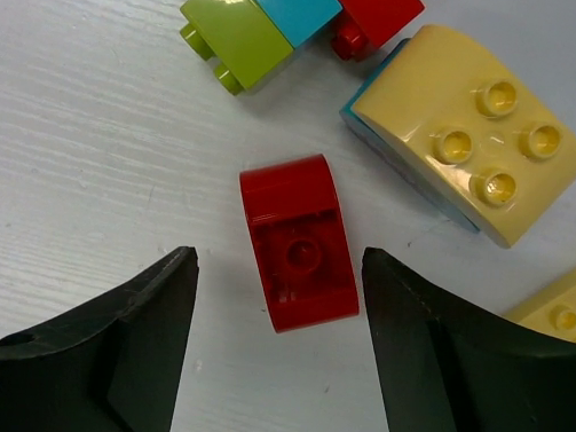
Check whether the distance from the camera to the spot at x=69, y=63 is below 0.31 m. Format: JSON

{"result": true}

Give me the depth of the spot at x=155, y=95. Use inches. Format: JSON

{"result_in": 6.4}

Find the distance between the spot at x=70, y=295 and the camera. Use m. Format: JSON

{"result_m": 0.175}

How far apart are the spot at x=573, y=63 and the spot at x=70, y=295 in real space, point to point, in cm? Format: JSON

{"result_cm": 21.1}

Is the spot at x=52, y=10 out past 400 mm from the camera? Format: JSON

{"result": false}

